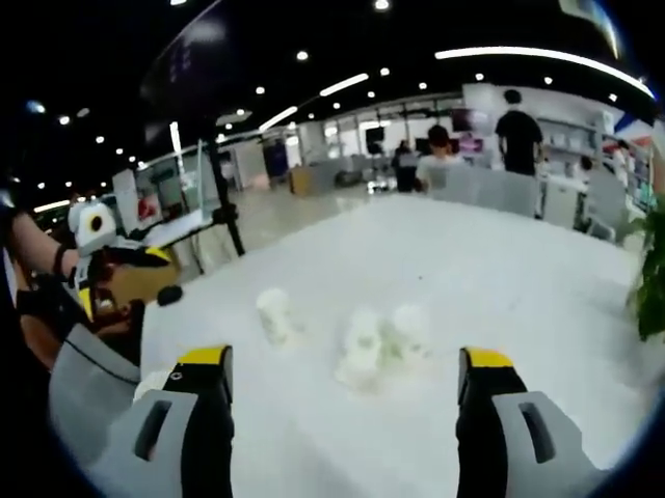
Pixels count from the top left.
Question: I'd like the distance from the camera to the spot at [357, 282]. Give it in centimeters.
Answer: Approximately 45.7 centimeters

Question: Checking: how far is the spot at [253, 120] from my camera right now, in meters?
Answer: Approximately 4.404 meters

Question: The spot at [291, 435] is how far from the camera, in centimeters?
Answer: Approximately 18.4 centimeters

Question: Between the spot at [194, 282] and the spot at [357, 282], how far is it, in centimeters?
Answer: Approximately 48.7 centimeters

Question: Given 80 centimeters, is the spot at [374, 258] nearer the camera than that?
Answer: Yes

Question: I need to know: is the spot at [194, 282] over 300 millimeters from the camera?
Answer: Yes

